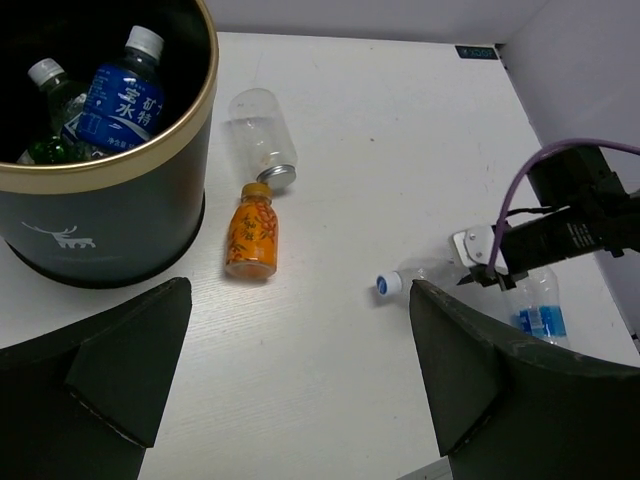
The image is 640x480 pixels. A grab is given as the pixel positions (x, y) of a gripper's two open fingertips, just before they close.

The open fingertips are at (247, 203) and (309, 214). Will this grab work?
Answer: No

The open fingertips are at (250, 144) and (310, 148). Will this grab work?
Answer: No

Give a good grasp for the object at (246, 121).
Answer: [[240, 167], [302, 179]]

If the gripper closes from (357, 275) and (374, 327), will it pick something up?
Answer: No

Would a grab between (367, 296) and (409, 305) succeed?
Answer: No

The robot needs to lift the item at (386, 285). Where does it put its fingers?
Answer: [[384, 267], [396, 301]]

